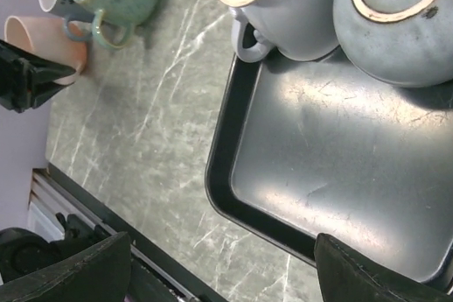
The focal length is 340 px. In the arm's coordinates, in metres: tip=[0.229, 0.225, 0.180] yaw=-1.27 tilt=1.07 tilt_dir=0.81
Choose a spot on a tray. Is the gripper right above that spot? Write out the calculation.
Tray: at (322, 148)
Going straight down, the gripper lands at: (370, 222)
Error right in the picture ≈ -0.041 m
Error up in the picture ≈ 0.062 m
Picture right, in the arm's axes = (cos(yaw), sin(yaw)) = (cos(-1.27), sin(-1.27)) = (0.296, -0.955)
Picture up, in the arm's axes = (-sin(yaw), cos(yaw)) = (0.955, 0.296)
Move = error right * picture right + error up * picture up = -0.041 * (0.296, -0.955) + 0.062 * (0.955, 0.296) = (0.047, 0.058) m
Target = tip + move = (0.229, 0.225) + (0.047, 0.058) = (0.276, 0.283) m
Length of the move = sqrt(0.047^2 + 0.058^2) = 0.075 m
Lined up (within 0.02 m)? 0.075 >= 0.02, so no
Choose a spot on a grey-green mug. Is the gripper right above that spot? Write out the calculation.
Grey-green mug: at (124, 8)
Going straight down, the gripper lands at: (370, 222)
Error right in the picture ≈ -0.270 m
Error up in the picture ≈ 0.246 m
Picture right, in the arm's axes = (cos(yaw), sin(yaw)) = (cos(-1.27), sin(-1.27)) = (0.296, -0.955)
Picture up, in the arm's axes = (-sin(yaw), cos(yaw)) = (0.955, 0.296)
Move = error right * picture right + error up * picture up = -0.270 * (0.296, -0.955) + 0.246 * (0.955, 0.296) = (0.155, 0.331) m
Target = tip + move = (0.229, 0.225) + (0.155, 0.331) = (0.384, 0.556) m
Length of the move = sqrt(0.155^2 + 0.331^2) = 0.365 m
Lined up (within 0.02 m)? 0.365 >= 0.02, so no
